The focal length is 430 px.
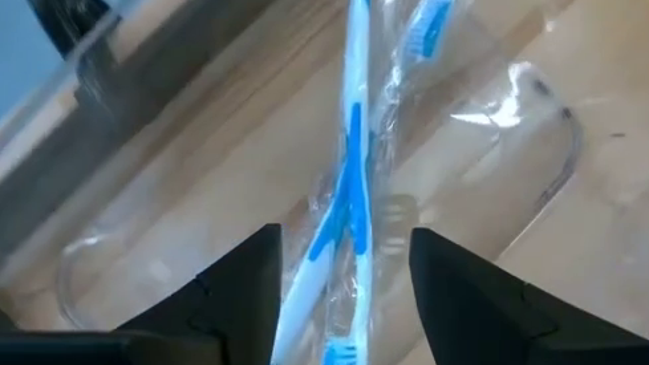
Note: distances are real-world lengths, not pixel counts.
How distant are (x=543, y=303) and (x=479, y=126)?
0.137 meters

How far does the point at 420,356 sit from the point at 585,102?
0.136 meters

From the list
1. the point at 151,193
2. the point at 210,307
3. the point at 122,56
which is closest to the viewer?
the point at 210,307

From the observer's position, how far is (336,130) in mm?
187

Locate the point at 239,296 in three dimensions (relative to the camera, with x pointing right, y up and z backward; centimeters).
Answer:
(-1.4, -1.9, -6.9)

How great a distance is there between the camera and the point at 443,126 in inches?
7.54

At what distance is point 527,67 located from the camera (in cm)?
19.4

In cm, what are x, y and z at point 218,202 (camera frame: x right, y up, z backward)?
(-4.6, -0.9, -18.5)

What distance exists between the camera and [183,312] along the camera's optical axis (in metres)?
0.064

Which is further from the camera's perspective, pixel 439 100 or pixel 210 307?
pixel 439 100

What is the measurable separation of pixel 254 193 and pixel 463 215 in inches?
3.66

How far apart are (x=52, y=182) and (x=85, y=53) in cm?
5.7

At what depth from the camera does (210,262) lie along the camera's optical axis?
18.6 cm

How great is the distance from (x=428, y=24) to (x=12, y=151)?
0.572 feet

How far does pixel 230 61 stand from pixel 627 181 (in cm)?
18.6

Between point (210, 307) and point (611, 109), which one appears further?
point (611, 109)

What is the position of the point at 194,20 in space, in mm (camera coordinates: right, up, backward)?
(-52, 64, -168)

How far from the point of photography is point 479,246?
0.194 meters

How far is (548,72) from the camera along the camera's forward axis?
0.194 meters

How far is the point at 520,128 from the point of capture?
0.194 metres

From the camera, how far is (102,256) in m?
0.184

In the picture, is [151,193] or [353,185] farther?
[151,193]

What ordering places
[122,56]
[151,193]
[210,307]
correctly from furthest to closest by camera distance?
1. [151,193]
2. [122,56]
3. [210,307]
